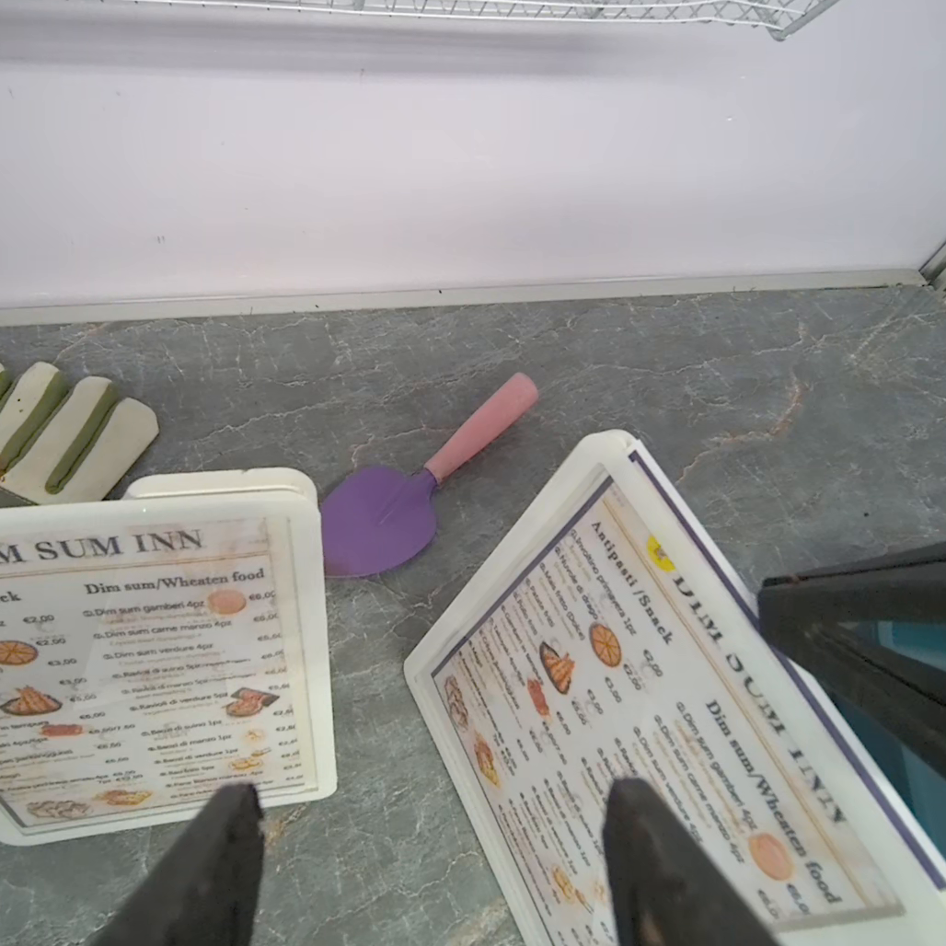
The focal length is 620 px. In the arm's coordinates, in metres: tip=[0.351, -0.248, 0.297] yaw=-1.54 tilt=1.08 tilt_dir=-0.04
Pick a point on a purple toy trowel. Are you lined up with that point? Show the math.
Purple toy trowel: pixel (378, 519)
Spot straight below the gripper: (349, 893)
Gap right in the image ≈ 0.007 m
Gap up in the image ≈ 0.207 m
Image right, in the arm's axes = (cos(yaw), sin(yaw)) = (cos(-1.54), sin(-1.54)) = (0.031, -1.000)
Image up, in the arm's axes = (-sin(yaw), cos(yaw)) = (1.000, 0.031)
Move = gap right · image right + gap up · image up = 0.007 · (0.031, -1.000) + 0.207 · (1.000, 0.031) = (0.207, -0.001) m
Target = tip + move = (0.351, -0.248) + (0.207, -0.001) = (0.558, -0.249) m
Distance to move = √(0.207² + (-0.001)²) = 0.207 m
Lined up (within 0.02 m)? 0.207 ≥ 0.02, so no
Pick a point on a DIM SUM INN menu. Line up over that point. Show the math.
DIM SUM INN menu: pixel (90, 650)
Spot straight below the gripper: (349, 893)
Gap right in the image ≈ -0.106 m
Gap up in the image ≈ 0.066 m
Image right, in the arm's axes = (cos(yaw), sin(yaw)) = (cos(-1.54), sin(-1.54)) = (0.031, -1.000)
Image up, in the arm's axes = (-sin(yaw), cos(yaw)) = (1.000, 0.031)
Move = gap right · image right + gap up · image up = -0.106 · (0.031, -1.000) + 0.066 · (1.000, 0.031) = (0.063, 0.108) m
Target = tip + move = (0.351, -0.248) + (0.063, 0.108) = (0.414, -0.140) m
Distance to move = √(0.063² + 0.108²) = 0.125 m
Lined up before the move (within 0.02 m)? 0.125 ≥ 0.02, so no
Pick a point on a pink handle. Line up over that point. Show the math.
Pink handle: pixel (513, 397)
Spot straight below the gripper: (349, 893)
Gap right in the image ≈ 0.104 m
Gap up in the image ≈ 0.294 m
Image right, in the arm's axes = (cos(yaw), sin(yaw)) = (cos(-1.54), sin(-1.54)) = (0.031, -1.000)
Image up, in the arm's axes = (-sin(yaw), cos(yaw)) = (1.000, 0.031)
Move = gap right · image right + gap up · image up = 0.104 · (0.031, -1.000) + 0.294 · (1.000, 0.031) = (0.297, -0.095) m
Target = tip + move = (0.351, -0.248) + (0.297, -0.095) = (0.648, -0.343) m
Distance to move = √(0.297² + (-0.095)²) = 0.312 m
Lined up before the move (within 0.02 m)? 0.312 ≥ 0.02, so no
